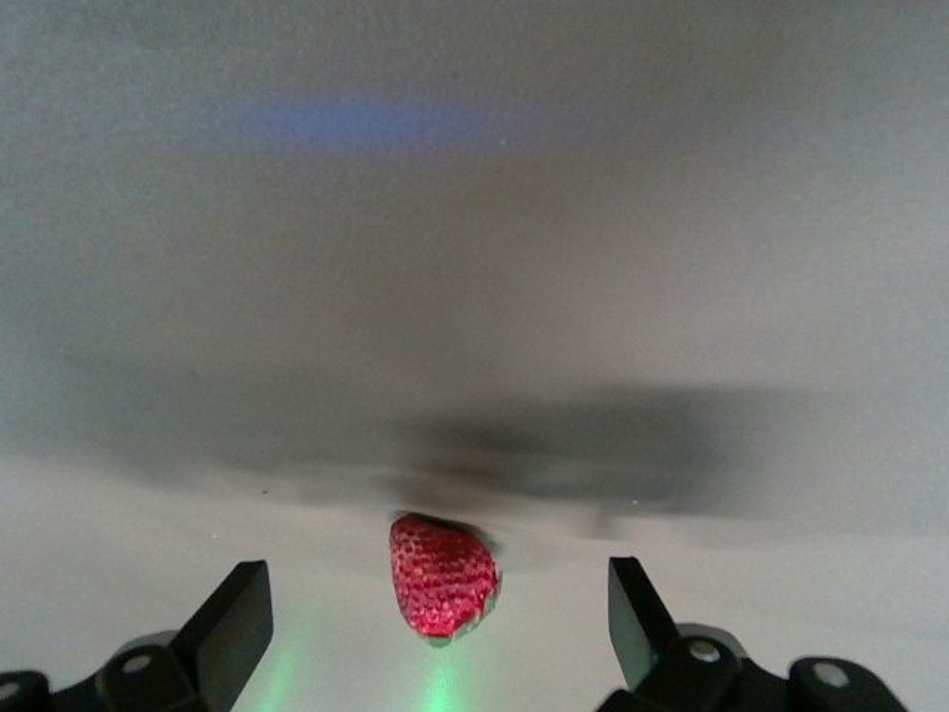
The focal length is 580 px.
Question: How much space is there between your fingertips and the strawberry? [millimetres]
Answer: 2 millimetres

